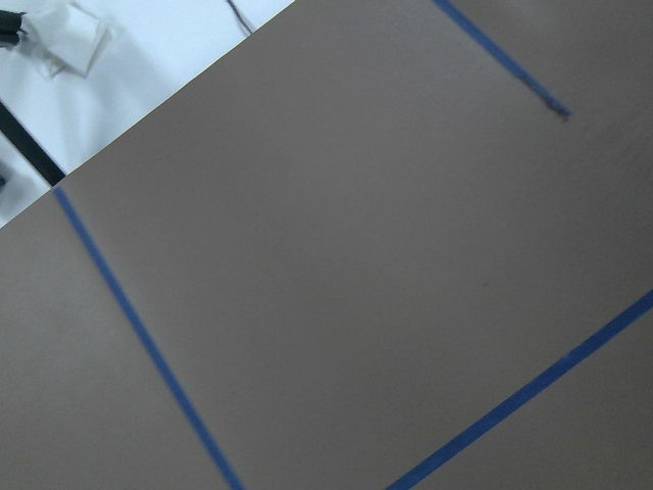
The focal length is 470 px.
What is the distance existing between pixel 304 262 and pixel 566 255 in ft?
0.671

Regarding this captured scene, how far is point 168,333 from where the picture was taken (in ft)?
1.331

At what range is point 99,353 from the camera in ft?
1.356

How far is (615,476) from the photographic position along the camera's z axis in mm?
324

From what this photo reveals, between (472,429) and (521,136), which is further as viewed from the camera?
(521,136)

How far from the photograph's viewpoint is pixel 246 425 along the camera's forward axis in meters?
0.377

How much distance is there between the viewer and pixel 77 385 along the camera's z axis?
0.411 m

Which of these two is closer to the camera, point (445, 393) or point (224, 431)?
point (445, 393)

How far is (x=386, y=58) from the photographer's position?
42.3cm

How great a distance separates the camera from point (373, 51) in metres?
0.426

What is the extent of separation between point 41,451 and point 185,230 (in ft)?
0.737

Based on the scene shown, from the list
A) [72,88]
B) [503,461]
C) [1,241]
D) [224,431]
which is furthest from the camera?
[72,88]

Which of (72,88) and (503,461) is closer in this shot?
(503,461)

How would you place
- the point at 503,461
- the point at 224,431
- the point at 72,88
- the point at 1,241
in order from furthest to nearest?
1. the point at 72,88
2. the point at 1,241
3. the point at 224,431
4. the point at 503,461

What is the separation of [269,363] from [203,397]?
62 millimetres

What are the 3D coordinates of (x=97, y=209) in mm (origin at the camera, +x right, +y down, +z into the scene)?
(-215, -36, 444)

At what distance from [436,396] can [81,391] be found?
29.9 centimetres

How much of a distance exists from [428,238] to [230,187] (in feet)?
0.588

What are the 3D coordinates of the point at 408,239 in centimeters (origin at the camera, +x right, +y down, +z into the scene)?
(6.6, -0.7, 38.5)

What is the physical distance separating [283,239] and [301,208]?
0.031 m

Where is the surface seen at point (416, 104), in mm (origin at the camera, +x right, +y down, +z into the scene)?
(77, -123, 408)

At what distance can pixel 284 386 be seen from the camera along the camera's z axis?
379 millimetres

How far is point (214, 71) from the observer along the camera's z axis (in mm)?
454
